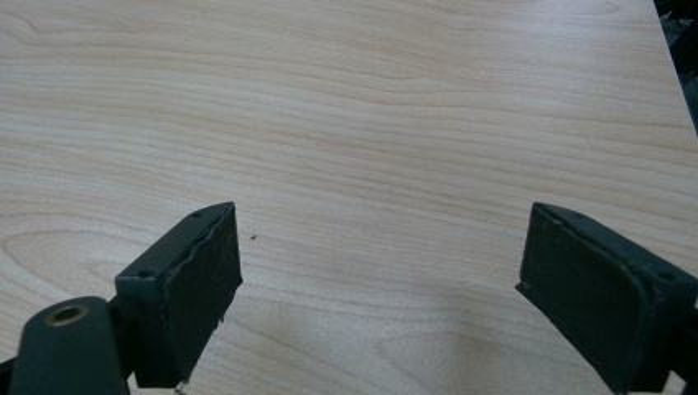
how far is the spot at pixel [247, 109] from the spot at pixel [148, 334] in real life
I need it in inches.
approx. 5 inches
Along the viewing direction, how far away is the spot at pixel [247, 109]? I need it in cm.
approx. 17 centimeters
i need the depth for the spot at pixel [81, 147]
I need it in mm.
approx. 160 millimeters
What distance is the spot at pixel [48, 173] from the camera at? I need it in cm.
approx. 15 centimeters
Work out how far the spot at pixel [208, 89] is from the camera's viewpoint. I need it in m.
approx. 0.18 meters
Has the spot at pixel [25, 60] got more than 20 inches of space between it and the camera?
no
